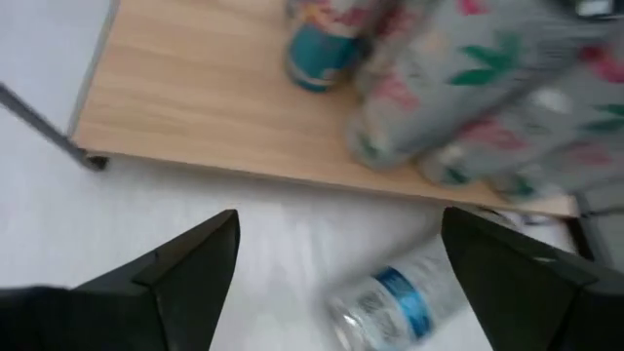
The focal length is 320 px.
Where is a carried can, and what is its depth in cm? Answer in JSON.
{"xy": [330, 20], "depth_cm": 18.4}
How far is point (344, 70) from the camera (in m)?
0.23
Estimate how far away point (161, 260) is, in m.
0.07
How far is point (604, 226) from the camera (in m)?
0.32
